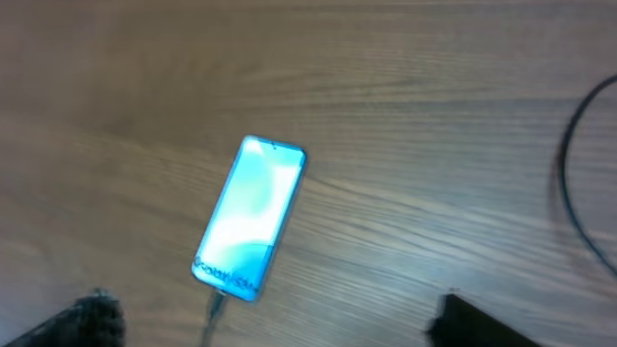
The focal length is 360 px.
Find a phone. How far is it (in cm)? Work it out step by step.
Location: (238, 245)
Endpoints: (221, 290), (276, 142)
Size in the image = √((276 - 221)² + (290 - 142)²) = 158 px
Actual size ≈ 15.8 cm
Depth = focal length · actual size / size in the image = 360 · 15.8 / 158 = 36.0 cm
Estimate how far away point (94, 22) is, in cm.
55.5
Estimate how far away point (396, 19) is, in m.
0.392
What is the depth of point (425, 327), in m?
0.292
